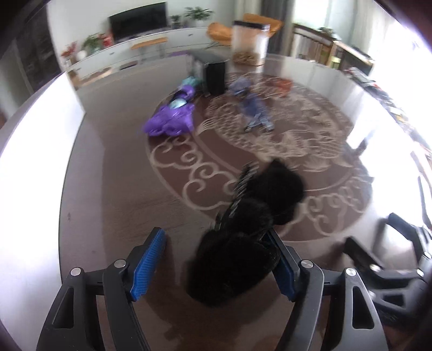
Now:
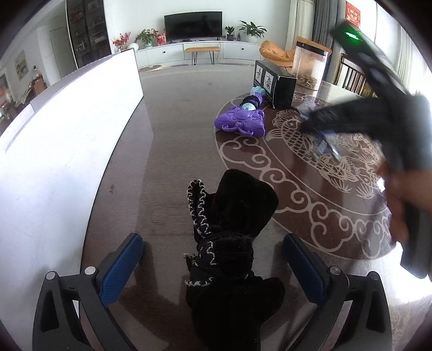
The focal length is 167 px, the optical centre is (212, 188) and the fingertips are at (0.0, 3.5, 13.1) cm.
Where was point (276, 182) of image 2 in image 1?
[206, 178]
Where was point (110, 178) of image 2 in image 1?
[67, 207]
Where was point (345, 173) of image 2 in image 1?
[290, 149]
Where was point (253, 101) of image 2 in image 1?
[182, 96]
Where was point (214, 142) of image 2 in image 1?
[146, 150]
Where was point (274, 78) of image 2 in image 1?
[201, 67]
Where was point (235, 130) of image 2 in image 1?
[163, 133]
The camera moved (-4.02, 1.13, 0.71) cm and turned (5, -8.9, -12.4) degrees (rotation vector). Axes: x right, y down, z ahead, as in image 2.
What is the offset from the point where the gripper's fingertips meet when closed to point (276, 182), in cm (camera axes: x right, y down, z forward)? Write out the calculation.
Same point in image 1: (206, 178)
Lens distortion: too large to triangulate
Depth ≈ 15.0 cm
Right of the camera ≈ 6.1 cm
Down from the camera ≈ -0.5 cm
Offset = (right, down, depth) - fingertips = (6.1, -0.5, 15.0) - (0.0, 3.5, 13.1) = (6.1, -4.0, 1.9) cm
Between the fingers? no
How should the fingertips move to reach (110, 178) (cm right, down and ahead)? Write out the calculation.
Same point in image 1: (67, 207)
Lens distortion: too large to triangulate
Depth ≈ 15.4 cm
Right of the camera ≈ -10.8 cm
Down from the camera ≈ -1.0 cm
Offset = (right, down, depth) - fingertips = (-10.8, -1.0, 15.4) - (0.0, 3.5, 13.1) = (-10.8, -4.5, 2.3) cm
Between the fingers? no
